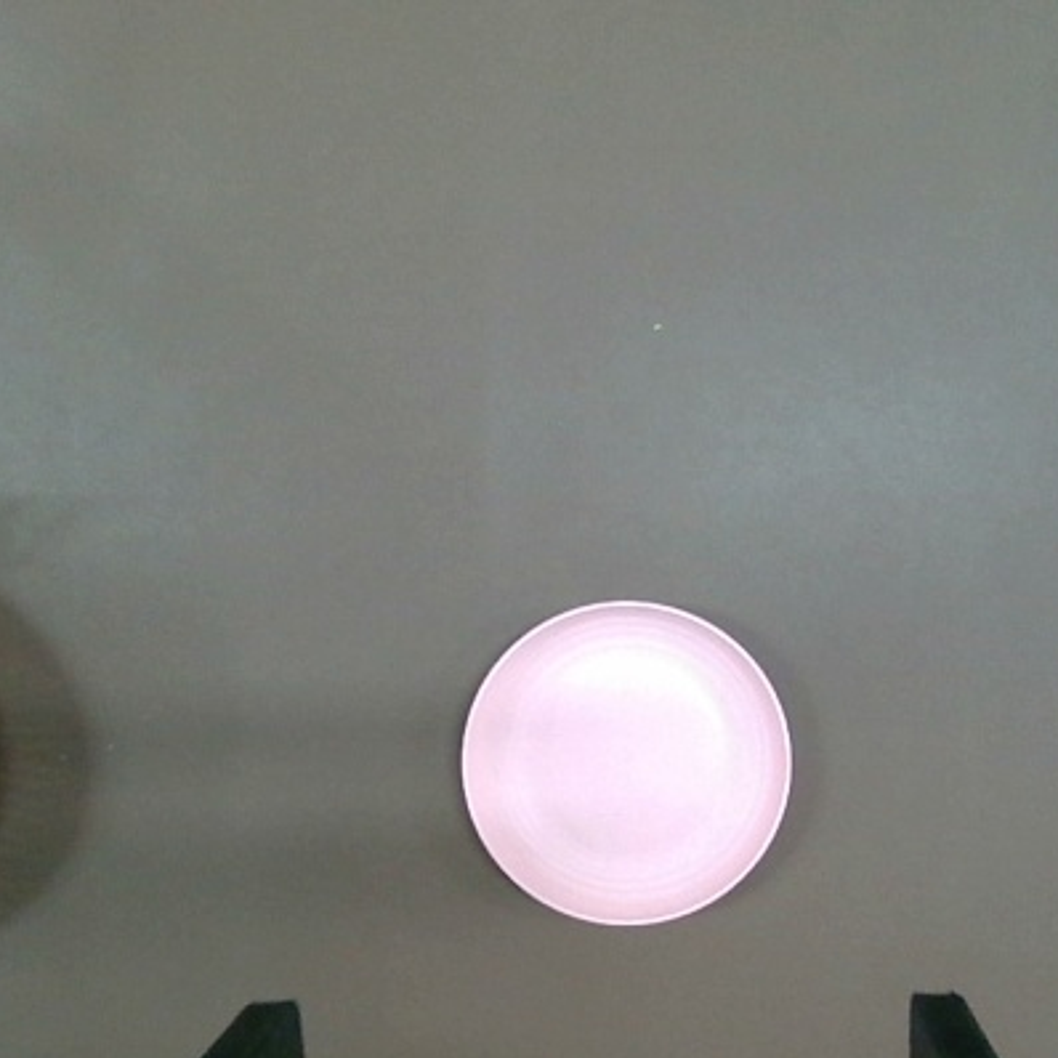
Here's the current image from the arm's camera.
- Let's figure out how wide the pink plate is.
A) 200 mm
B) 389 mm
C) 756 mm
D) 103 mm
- A
